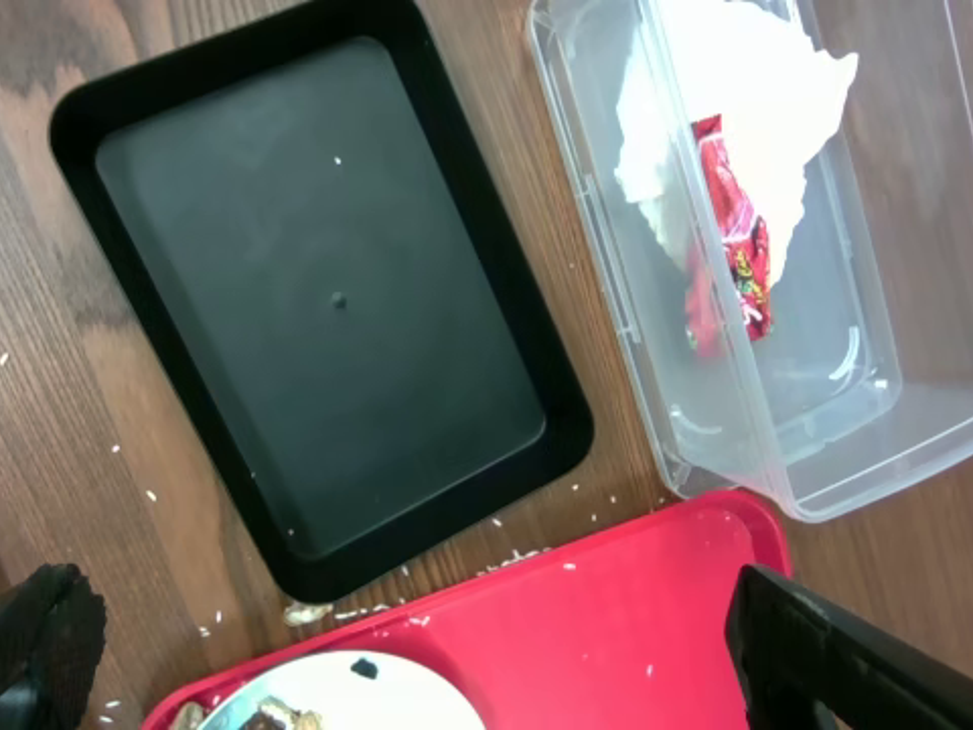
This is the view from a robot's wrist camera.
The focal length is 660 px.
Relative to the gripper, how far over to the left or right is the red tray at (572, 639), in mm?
97 millimetres to the right
